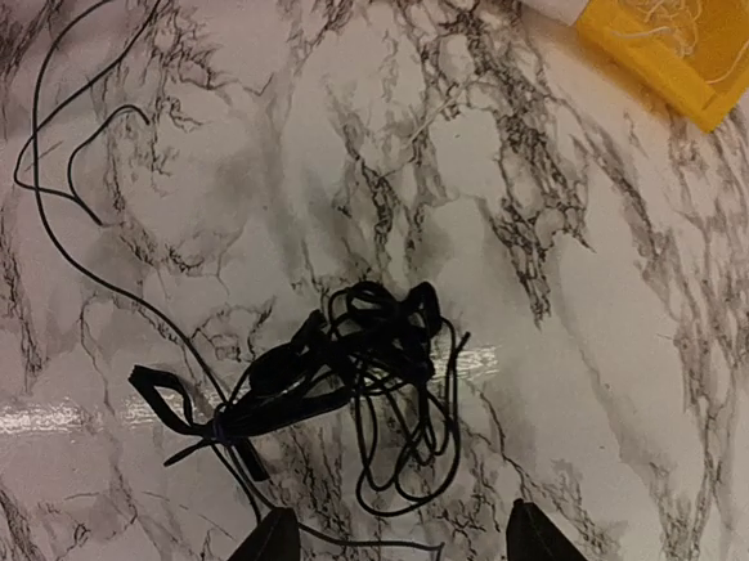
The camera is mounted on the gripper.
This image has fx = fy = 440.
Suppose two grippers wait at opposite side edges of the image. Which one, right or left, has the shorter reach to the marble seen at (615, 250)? right
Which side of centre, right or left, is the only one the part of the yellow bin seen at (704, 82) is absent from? left
